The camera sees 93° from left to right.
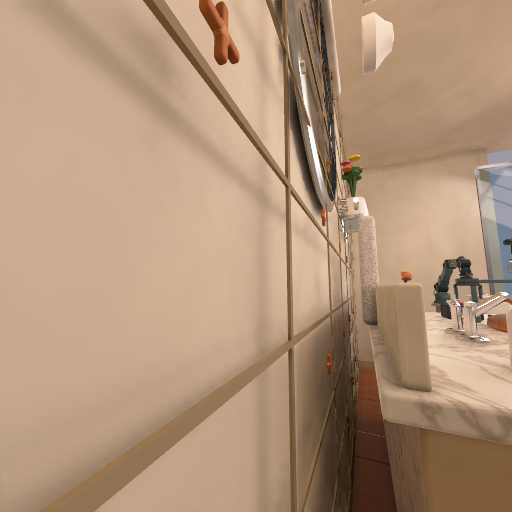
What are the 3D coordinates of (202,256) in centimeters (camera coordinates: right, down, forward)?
(-5.2, 0.0, 23.3)

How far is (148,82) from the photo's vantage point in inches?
7.18

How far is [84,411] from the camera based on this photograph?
5.09 inches

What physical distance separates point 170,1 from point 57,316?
0.881 ft

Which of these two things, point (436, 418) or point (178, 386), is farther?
point (436, 418)

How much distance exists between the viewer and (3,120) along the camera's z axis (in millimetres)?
106

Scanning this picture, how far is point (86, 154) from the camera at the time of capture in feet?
0.451

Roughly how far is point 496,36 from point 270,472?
8.867 ft

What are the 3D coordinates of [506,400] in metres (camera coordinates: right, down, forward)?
(0.436, 0.252, 0.420)

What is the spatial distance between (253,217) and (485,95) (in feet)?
9.807

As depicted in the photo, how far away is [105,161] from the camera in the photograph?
148 mm

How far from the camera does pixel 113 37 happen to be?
0.157 metres

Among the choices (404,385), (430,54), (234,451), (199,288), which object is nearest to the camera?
(199,288)

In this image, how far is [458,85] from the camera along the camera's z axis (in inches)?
78.91

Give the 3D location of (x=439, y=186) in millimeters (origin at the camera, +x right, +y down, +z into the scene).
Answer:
(2306, -873, 3032)

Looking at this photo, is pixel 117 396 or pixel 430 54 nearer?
pixel 117 396

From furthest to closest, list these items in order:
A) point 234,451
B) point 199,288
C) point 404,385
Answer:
point 404,385, point 234,451, point 199,288

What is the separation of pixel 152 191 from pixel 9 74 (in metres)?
0.086

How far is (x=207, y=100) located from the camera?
10.06 inches

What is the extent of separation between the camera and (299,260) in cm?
59.7

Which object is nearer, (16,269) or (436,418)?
(16,269)

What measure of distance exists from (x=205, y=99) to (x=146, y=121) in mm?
102

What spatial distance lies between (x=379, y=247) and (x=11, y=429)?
3.582 m
